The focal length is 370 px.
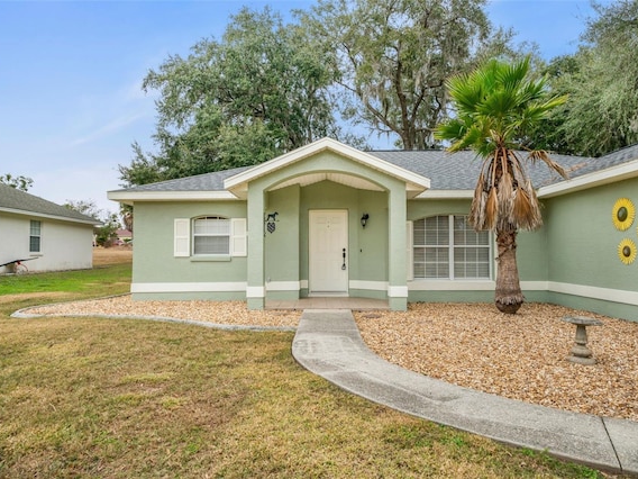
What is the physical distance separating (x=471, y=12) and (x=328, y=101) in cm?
958

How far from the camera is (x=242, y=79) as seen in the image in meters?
21.9

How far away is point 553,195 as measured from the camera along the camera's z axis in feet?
30.8

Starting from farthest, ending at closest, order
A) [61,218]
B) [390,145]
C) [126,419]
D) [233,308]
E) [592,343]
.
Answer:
1. [390,145]
2. [61,218]
3. [233,308]
4. [592,343]
5. [126,419]

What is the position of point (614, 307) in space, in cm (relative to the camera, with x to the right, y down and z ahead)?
(615, 141, 765)

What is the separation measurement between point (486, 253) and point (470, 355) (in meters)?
5.88

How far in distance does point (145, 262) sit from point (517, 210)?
9218 mm

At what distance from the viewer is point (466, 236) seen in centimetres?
1031

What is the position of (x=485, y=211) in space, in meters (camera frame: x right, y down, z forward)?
(3.49, -0.58, 7.74)

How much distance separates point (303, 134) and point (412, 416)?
23.0 meters

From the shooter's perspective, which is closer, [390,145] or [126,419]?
[126,419]

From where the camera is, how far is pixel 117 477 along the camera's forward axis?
253cm

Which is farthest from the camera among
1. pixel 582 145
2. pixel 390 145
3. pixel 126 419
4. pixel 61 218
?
pixel 390 145

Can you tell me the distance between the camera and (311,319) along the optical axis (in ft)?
24.0

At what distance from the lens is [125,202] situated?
1055cm

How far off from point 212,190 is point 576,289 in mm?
9395

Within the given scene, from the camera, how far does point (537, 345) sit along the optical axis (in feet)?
18.4

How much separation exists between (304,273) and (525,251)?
19.6 feet

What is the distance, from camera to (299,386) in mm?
4039

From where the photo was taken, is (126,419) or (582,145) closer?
(126,419)

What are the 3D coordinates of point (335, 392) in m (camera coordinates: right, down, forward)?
(0.17, 1.59, 3.85)

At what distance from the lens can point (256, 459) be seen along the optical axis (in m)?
2.68

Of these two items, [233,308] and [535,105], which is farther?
[233,308]
